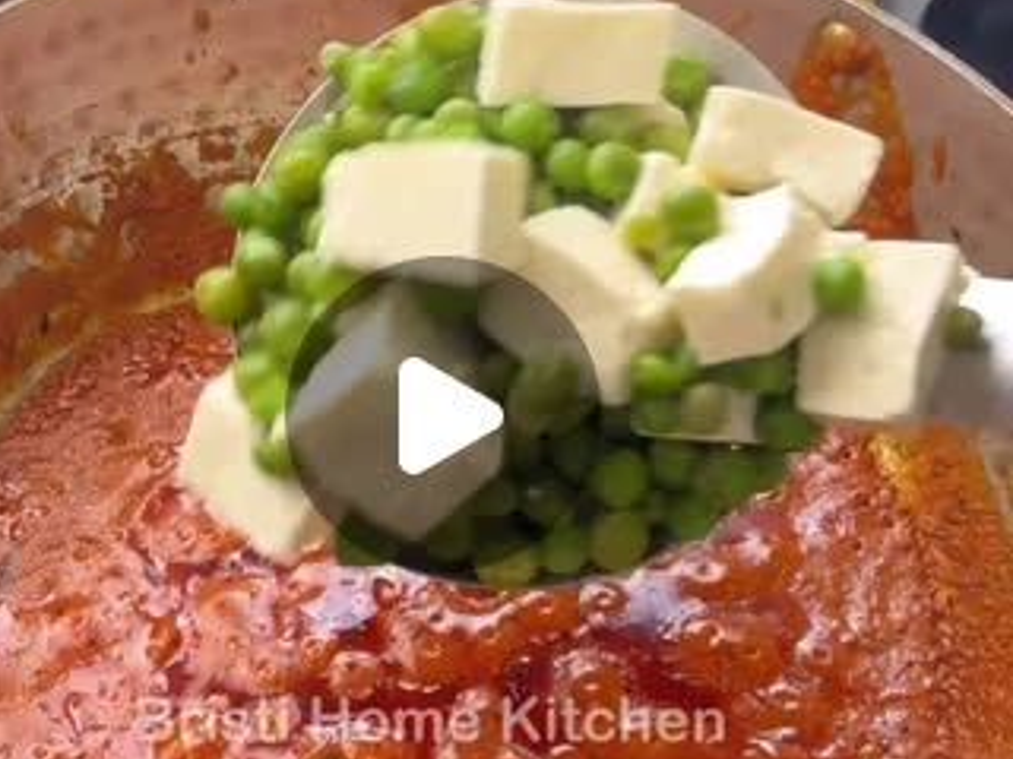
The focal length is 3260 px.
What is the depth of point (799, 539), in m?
0.605
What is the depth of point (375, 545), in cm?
50.5
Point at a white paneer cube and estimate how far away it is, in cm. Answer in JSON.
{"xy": [375, 419], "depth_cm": 48.0}
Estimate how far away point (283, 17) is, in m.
0.633
